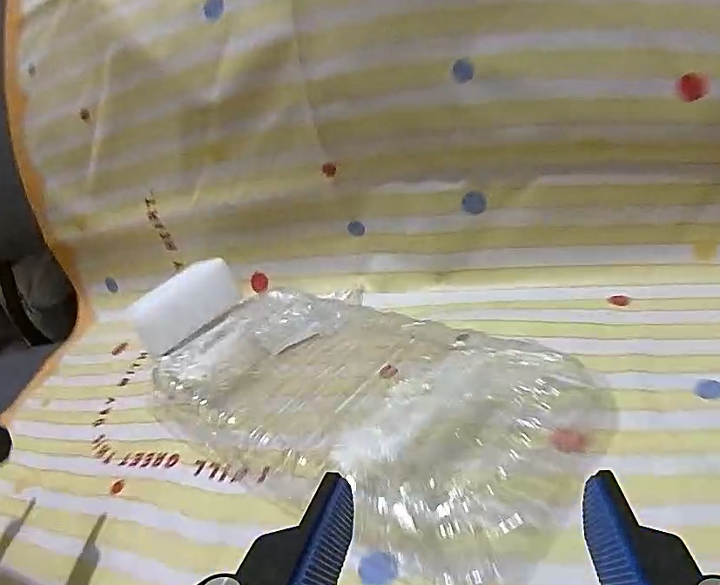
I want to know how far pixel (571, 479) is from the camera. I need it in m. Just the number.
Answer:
0.199
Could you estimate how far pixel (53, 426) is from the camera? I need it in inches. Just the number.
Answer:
13.4
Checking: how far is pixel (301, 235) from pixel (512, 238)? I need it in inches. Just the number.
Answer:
5.6
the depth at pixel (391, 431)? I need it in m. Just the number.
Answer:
0.212
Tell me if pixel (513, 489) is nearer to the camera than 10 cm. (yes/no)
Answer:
no
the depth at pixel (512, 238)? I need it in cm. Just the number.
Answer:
32.0
